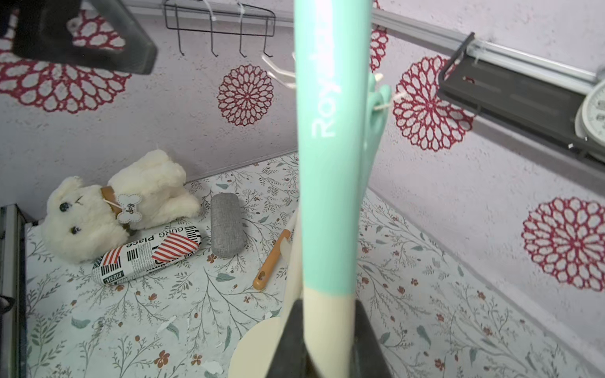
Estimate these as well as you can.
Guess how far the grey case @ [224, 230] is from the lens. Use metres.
About 0.558 metres
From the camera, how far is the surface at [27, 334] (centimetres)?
About 43.0 centimetres
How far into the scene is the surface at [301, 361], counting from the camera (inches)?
About 2.8 inches
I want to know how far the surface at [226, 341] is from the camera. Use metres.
About 0.444 metres
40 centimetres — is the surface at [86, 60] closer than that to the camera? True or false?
True
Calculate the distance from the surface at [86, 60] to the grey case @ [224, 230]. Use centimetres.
About 42.5 centimetres
